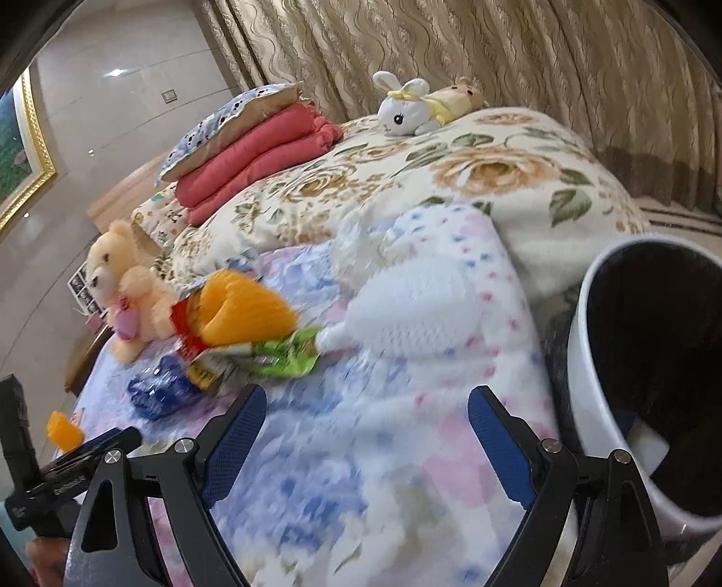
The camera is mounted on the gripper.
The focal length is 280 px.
The z-distance from the camera to point (180, 427) is 0.211 meters.
The white bin at pixel (585, 362) appears at a camera distance of 0.095 meters.
As for point (582, 321) and point (303, 185), the farther away is point (303, 185).
From the camera, point (239, 193) is more distant than point (395, 339) by 0.585 meters.
Point (180, 427) lies at a distance from the white bin at pixel (585, 362) of about 0.316 meters.
Of point (496, 266) and point (262, 474), the more remote from the camera is point (496, 266).
